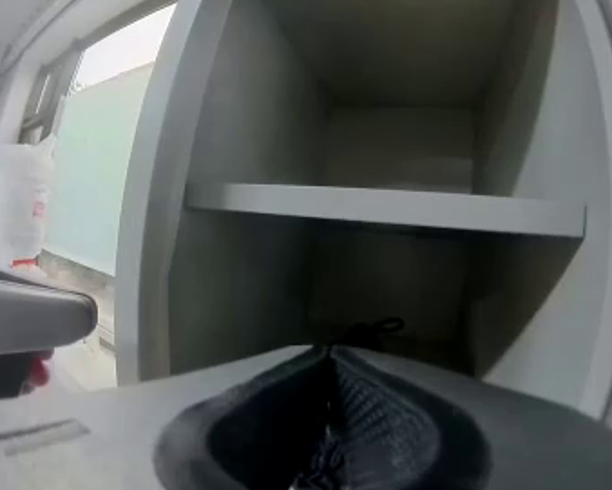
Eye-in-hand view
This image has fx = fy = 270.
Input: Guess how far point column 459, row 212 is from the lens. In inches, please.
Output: I'd estimate 5.8 in.
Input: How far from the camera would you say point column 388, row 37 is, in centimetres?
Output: Its depth is about 26.8 cm.
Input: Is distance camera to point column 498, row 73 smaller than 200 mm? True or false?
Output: false
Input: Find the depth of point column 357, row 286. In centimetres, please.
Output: Close to 52.9 cm.
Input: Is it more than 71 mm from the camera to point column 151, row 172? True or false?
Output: true
